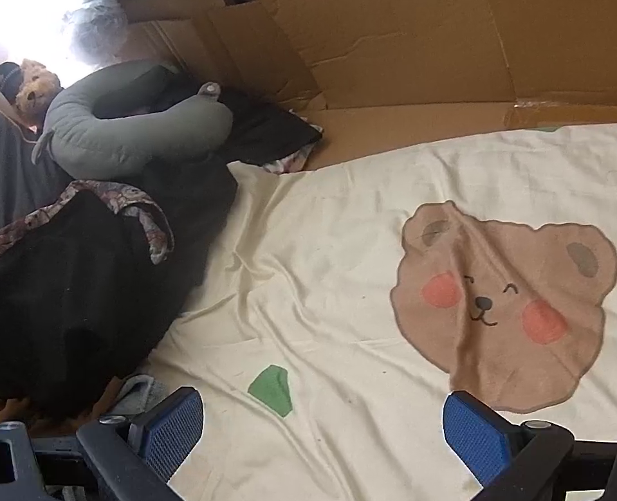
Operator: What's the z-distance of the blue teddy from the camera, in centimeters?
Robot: I can't answer that: there isn't a blue teddy in the photo.
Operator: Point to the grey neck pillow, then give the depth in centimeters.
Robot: (130, 125), 58.4 centimetres
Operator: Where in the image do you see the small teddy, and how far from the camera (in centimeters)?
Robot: (36, 89), 65.3 centimetres
